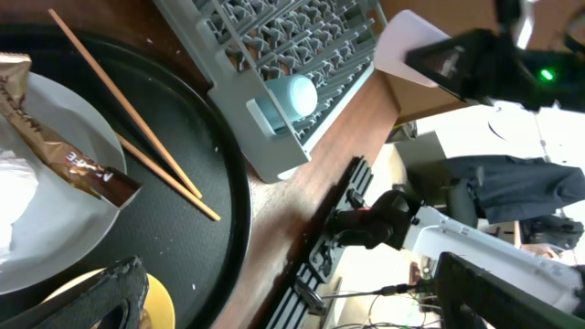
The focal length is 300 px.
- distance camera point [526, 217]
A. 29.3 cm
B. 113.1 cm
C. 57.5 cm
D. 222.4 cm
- D
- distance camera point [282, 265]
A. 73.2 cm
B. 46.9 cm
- B
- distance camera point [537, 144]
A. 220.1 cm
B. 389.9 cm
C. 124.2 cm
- A
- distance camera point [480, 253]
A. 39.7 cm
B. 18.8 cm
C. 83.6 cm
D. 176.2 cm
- A
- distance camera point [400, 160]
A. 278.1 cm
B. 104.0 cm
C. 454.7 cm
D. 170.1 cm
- A
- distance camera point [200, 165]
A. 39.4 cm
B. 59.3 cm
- A
